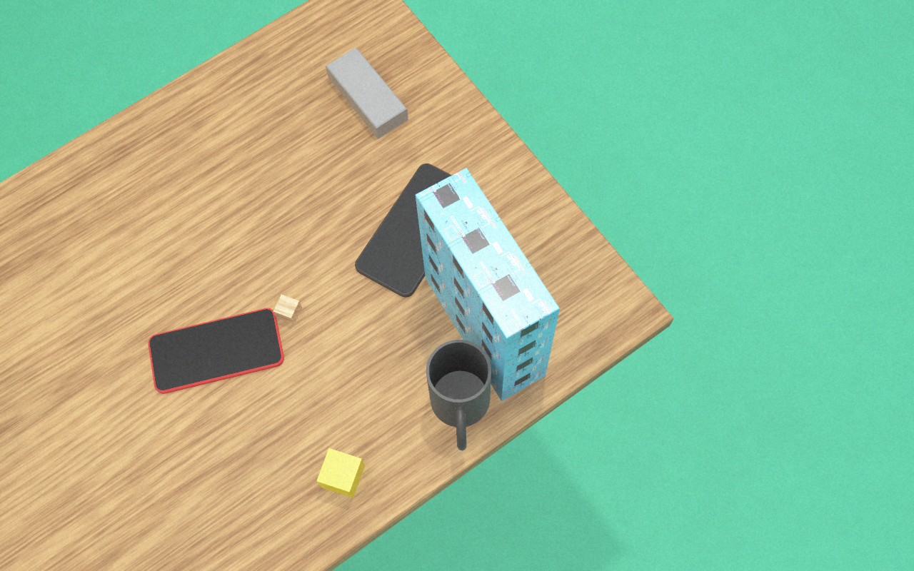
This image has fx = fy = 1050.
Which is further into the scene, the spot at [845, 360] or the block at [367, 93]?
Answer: The spot at [845, 360].
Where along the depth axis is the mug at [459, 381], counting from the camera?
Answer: About 115.6 centimeters.
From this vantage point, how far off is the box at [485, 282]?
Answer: About 96.9 centimeters.
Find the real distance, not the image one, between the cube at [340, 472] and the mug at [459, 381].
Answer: About 16.5 centimeters.
